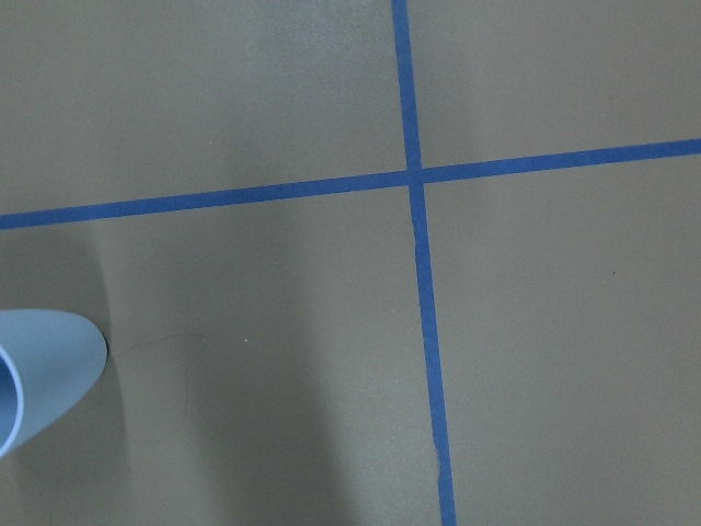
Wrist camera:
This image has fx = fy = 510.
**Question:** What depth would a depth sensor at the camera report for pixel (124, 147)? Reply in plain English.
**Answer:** The camera is 343 mm from pixel (124, 147).

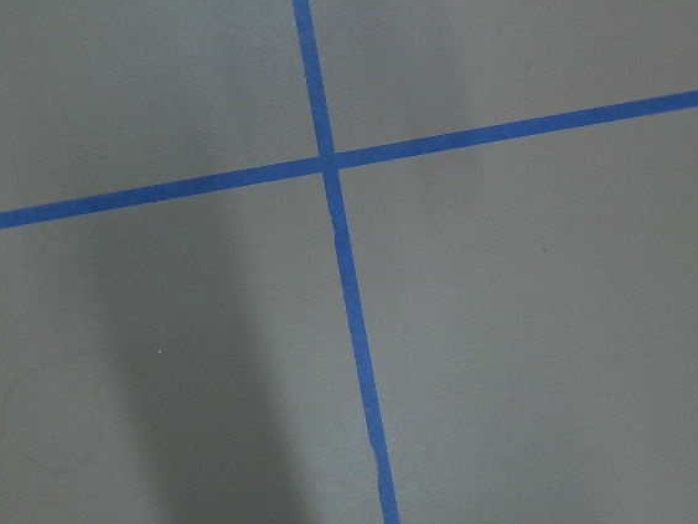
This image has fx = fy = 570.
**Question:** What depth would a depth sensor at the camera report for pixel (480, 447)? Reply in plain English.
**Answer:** The camera is 371 mm from pixel (480, 447).

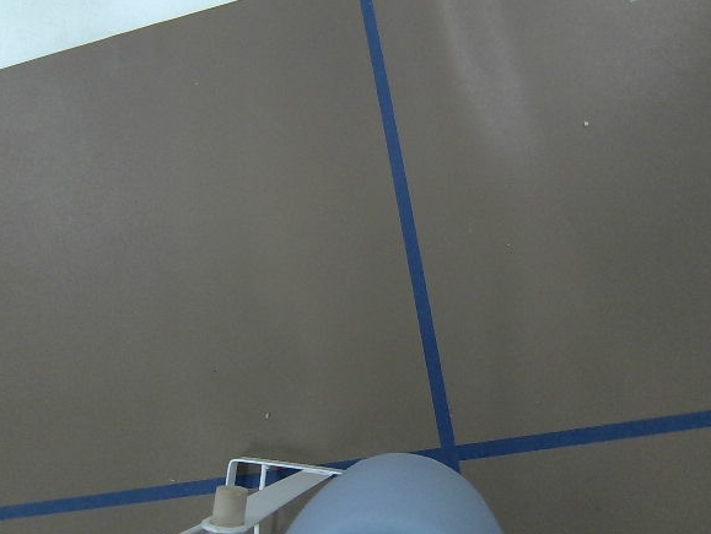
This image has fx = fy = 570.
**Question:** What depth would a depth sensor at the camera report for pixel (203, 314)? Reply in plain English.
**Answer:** The camera is 446 mm from pixel (203, 314).

